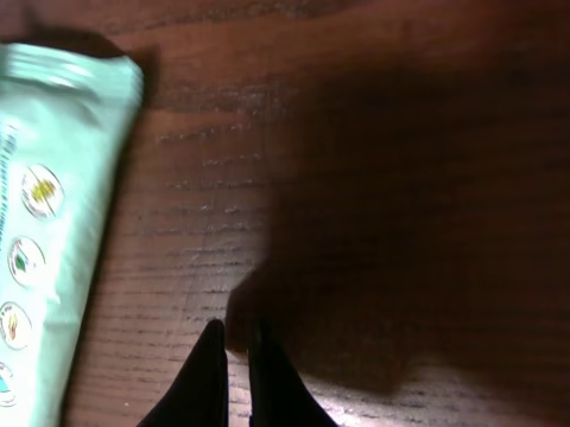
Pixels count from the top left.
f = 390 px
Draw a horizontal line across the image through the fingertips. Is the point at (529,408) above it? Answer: No.
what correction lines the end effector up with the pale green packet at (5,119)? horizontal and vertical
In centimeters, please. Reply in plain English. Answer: The offset is 6.0 cm to the left and 5.2 cm up.
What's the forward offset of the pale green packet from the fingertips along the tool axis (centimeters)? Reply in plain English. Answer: Still 2.9 cm.
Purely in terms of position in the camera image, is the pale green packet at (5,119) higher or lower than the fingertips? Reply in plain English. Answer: The pale green packet at (5,119) is higher in the camera image.
